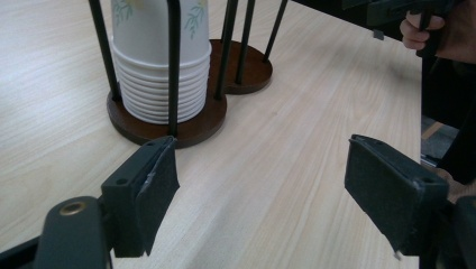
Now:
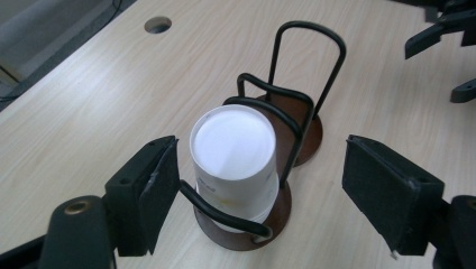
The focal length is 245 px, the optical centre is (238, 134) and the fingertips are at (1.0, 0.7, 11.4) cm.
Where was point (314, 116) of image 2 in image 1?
[265, 59]
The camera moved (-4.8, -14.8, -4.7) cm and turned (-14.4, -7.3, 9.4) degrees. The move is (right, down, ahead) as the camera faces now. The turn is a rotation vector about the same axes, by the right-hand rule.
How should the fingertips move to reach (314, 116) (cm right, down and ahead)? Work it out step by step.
Same point in image 1: (265, 59)
Lens distortion: small
Corrected for the turn = (265, 59) rotated by (14.4, 7.3, -9.4) degrees = (282, -25)
Shift in y = -25 - 116 = -141 px
Pixels from centre = -25 - 134 = -159 px
Depth = (focal length * move down - pixels from centre * move ahead) / shift = (245 * (-14.8) - (-159) * (-4.7)) / (-141) = (-3626 - 747.3) / (-141) = -4373.3 / (-141) = 31.0 cm
Right of the camera: about 9.8 cm
Down from the camera: about -2.4 cm
Offset = (right, down, depth) - fingertips = (9.8, -2.4, 31.0) - (1.0, 0.7, 11.4) = (8.8, -3.1, 19.6) cm
Is that point where the fingertips would close? no
